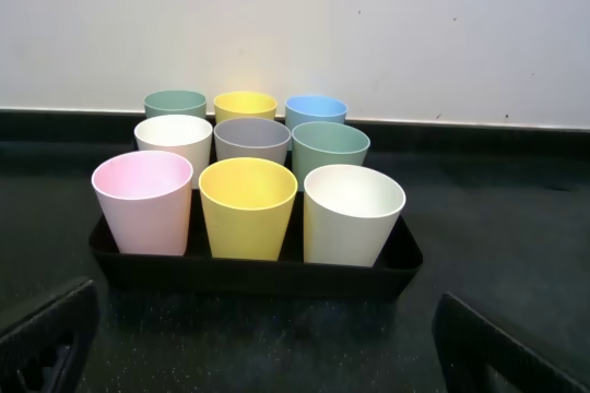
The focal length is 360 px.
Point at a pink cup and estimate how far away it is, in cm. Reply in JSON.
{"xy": [142, 201], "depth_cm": 24.7}
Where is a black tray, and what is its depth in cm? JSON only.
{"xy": [399, 260], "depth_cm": 30.5}
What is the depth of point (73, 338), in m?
0.09
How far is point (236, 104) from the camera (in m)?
0.44
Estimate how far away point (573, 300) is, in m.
0.30
